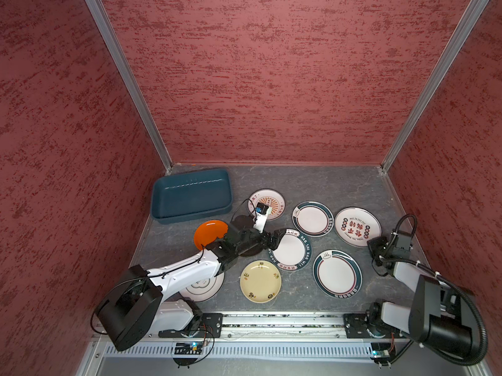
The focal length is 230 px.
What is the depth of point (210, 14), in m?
0.749
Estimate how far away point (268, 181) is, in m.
1.180
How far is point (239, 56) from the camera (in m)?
0.844
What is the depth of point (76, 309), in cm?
66.3
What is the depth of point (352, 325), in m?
0.751
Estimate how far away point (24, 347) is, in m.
0.527
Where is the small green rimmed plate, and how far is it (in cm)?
(311, 218), 102.8 cm
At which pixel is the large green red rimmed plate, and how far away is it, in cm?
(337, 273), 87.9 cm
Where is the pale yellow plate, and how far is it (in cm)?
(260, 281), 84.7 cm
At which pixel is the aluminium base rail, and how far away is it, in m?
(255, 326), 0.764 m
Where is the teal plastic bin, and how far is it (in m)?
(178, 198), 1.085 m
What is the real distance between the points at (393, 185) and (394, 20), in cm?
76.4
